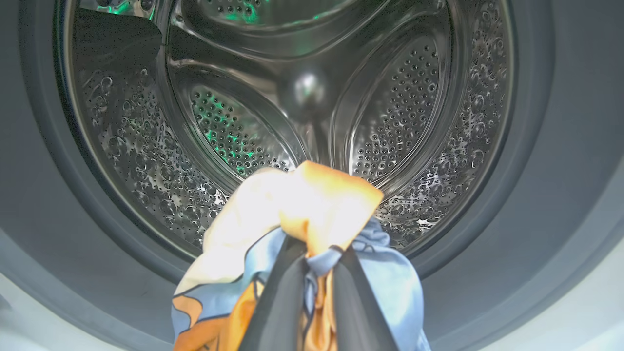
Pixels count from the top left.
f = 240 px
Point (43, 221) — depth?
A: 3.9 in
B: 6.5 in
A

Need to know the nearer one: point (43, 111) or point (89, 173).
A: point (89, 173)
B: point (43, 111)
B

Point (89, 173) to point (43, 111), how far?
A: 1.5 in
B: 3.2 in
A

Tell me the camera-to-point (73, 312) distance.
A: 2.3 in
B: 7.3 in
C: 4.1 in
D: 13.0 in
C

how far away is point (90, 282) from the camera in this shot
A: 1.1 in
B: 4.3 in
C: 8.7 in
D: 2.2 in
B

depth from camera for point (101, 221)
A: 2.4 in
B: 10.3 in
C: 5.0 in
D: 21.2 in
C

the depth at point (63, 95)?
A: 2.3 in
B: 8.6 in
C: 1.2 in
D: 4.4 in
D

